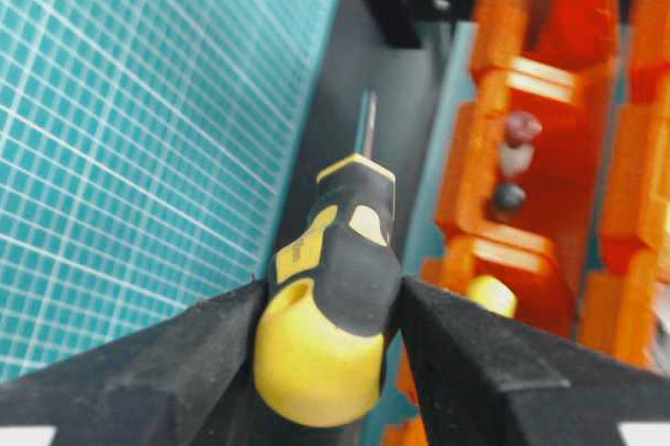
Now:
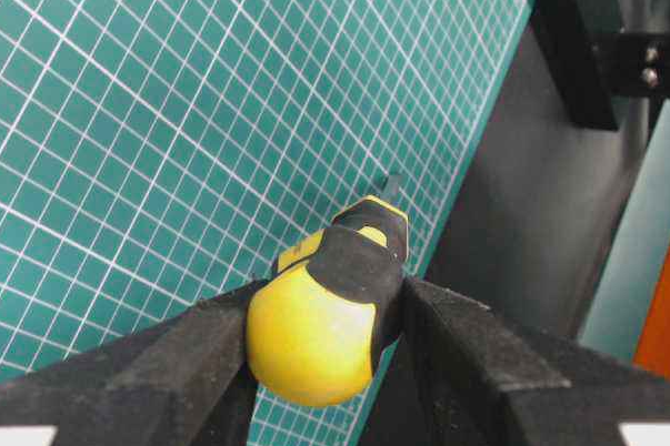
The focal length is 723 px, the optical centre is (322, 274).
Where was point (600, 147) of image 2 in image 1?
[413, 62]
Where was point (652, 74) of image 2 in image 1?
[443, 3]
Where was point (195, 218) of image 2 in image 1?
[136, 132]
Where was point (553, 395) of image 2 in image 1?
on the gripper
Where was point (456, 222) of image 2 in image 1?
[311, 128]
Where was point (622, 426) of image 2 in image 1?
on the gripper
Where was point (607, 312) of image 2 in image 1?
[433, 196]
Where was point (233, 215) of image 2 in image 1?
[161, 129]
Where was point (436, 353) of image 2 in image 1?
on the gripper
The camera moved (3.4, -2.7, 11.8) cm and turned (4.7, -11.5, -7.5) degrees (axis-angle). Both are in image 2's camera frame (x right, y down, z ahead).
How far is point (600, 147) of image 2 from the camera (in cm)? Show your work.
Same point in image 1: (413, 62)
Lens distortion: small
With the camera's turn undone = (413, 62) rotated by (-4.7, 11.5, 7.5) degrees = (587, 140)
Parallax in x = 587 - 600 = -13 px
Pixels from centre = 587 - 322 = 265 px
Depth = (focal length * move right - pixels from centre * move ahead) / parallax = (723 * 3.4 - 265 * 11.8) / (-13) = (2458.2 - 3127) / (-13) = -668.8 / (-13) = 51.4 cm
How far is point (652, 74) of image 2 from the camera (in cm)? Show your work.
Same point in image 1: (443, 3)
Lens distortion: small
With the camera's turn undone = (443, 3) rotated by (-4.7, 11.5, 7.5) degrees = (626, 83)
Parallax in x = 626 - 652 = -26 px
Pixels from centre = 626 - 322 = 304 px
Depth = (focal length * move right - pixels from centre * move ahead) / parallax = (723 * 3.4 - 304 * 11.8) / (-26) = (2458.2 - 3587.2) / (-26) = -1129 / (-26) = 43.4 cm
